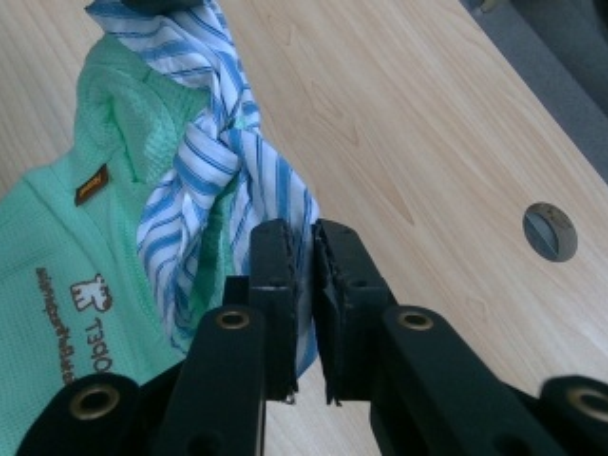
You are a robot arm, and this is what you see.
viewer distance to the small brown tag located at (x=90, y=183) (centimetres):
23
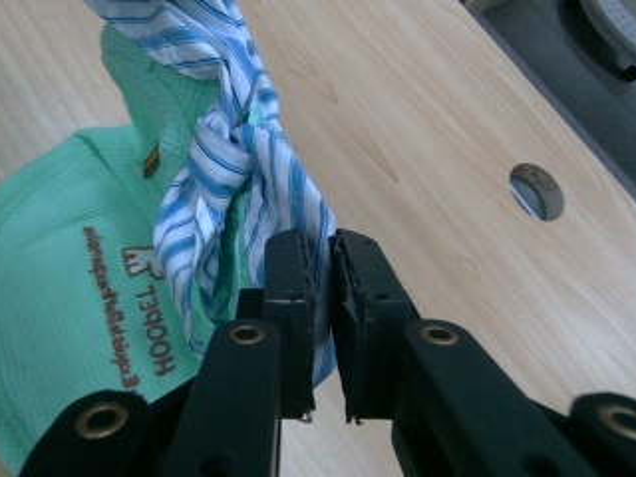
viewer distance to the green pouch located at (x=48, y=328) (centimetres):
19
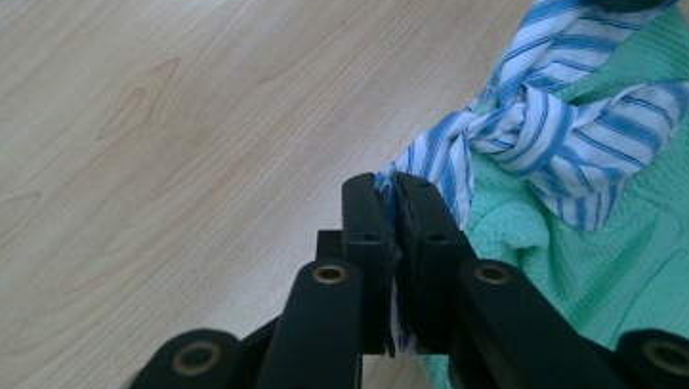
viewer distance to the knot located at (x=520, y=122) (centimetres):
10
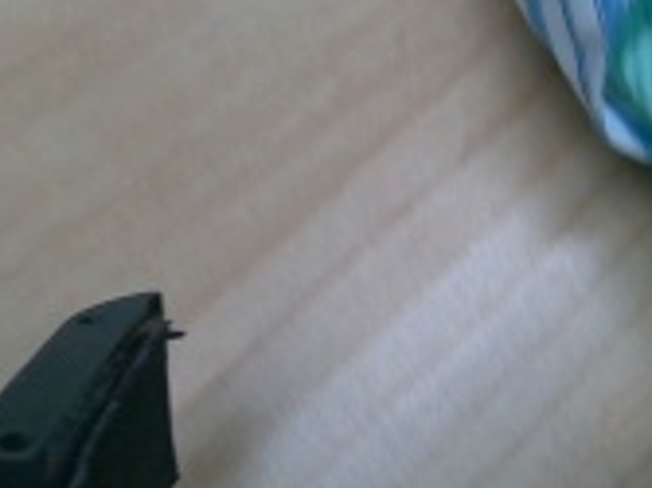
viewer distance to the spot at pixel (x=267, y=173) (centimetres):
14
